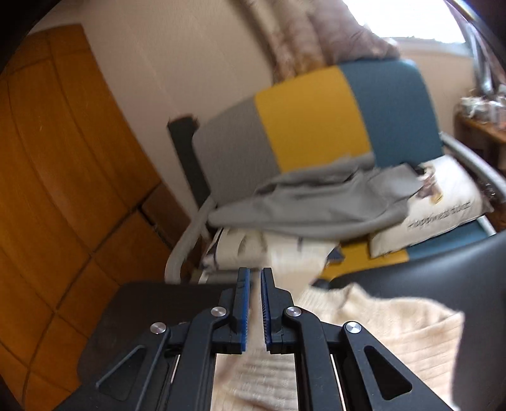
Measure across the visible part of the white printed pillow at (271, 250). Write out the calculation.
True size ≈ 11.2 cm
Edges: (271, 232), (271, 266)
Size in the image = 266 - 232 = 34 px
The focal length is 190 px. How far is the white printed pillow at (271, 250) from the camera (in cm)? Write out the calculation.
Depth = focal length · true size / size in the image = 190 · 11.2 / 34 = 62.6 cm
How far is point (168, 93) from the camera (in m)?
0.868
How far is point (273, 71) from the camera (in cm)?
76.0
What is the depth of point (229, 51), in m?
0.702
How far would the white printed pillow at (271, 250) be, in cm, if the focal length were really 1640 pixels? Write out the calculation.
Depth = focal length · true size / size in the image = 1640 · 11.2 / 34 = 540.2 cm
